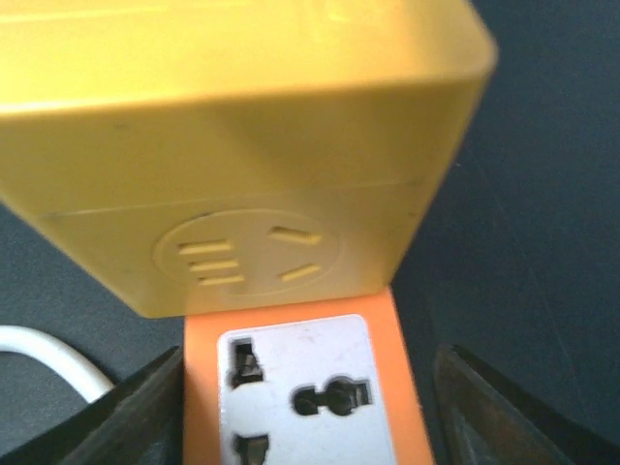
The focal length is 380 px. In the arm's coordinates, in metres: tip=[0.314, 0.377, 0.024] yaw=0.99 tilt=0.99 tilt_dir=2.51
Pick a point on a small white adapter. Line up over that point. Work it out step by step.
Small white adapter: pixel (302, 401)
Where the gripper would land: (317, 365)
Gap right in the picture ≈ -0.004 m
Gap up in the picture ≈ -0.010 m
Picture right, in the arm's axes = (cos(yaw), sin(yaw)) = (cos(0.99), sin(0.99)) = (0.549, 0.836)
Picture up, in the arm's axes = (-sin(yaw), cos(yaw)) = (-0.836, 0.549)
Move = gap right × picture right + gap up × picture up = -0.004 × (0.549, 0.836) + (-0.010) × (-0.836, 0.549) = (0.006, -0.009) m
New position = tip + move = (0.314, 0.377) + (0.006, -0.009) = (0.320, 0.368) m
Length of the move = √(0.006² + (-0.009)²) = 0.011 m
Lined up before the move (within 0.02 m)? 0.011 < 0.02, so yes
